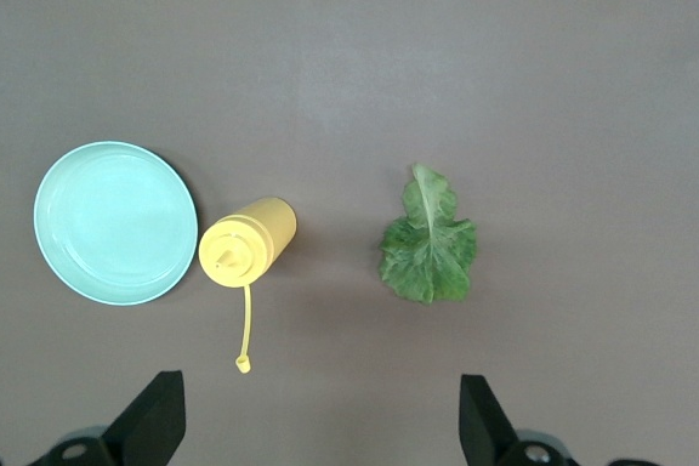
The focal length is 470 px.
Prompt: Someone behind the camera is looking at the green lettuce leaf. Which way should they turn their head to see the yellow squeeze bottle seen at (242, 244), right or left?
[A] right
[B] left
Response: [B] left

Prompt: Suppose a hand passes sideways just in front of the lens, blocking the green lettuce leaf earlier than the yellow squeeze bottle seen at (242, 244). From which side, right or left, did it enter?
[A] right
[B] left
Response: [A] right

